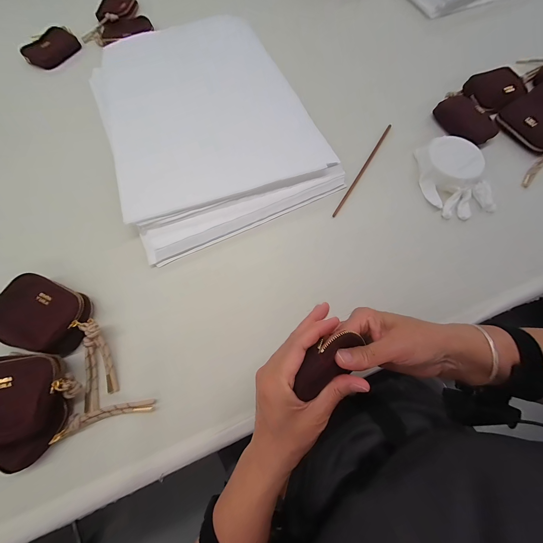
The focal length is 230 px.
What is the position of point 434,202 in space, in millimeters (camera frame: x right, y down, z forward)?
(288, -122, 409)

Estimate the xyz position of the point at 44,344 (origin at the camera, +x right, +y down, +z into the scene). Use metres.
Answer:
(-0.299, 0.096, 0.304)

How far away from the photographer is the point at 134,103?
503 millimetres

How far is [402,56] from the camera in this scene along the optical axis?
0.687 meters

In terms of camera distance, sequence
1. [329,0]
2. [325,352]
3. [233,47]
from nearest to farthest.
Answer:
[325,352]
[233,47]
[329,0]

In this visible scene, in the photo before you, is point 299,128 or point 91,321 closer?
point 91,321

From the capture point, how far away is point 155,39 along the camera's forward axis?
544 mm

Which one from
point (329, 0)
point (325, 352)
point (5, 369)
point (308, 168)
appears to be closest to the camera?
point (325, 352)

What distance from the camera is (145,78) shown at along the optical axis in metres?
0.521

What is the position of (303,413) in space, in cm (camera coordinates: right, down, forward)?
(2.8, 12.7, 20.6)

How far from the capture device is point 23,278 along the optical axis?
1.098 feet

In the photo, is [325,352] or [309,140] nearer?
[325,352]

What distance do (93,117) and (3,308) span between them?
0.406 metres

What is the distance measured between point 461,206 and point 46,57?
0.955 metres

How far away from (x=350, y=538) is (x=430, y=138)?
592mm

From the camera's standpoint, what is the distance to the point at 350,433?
29.8 cm

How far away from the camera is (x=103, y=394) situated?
0.310 meters

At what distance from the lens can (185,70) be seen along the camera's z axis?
1.745 feet

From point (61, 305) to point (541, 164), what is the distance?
857 millimetres

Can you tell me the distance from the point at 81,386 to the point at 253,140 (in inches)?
19.67

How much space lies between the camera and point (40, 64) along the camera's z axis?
538mm

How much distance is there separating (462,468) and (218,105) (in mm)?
665

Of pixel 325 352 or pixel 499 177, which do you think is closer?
pixel 325 352
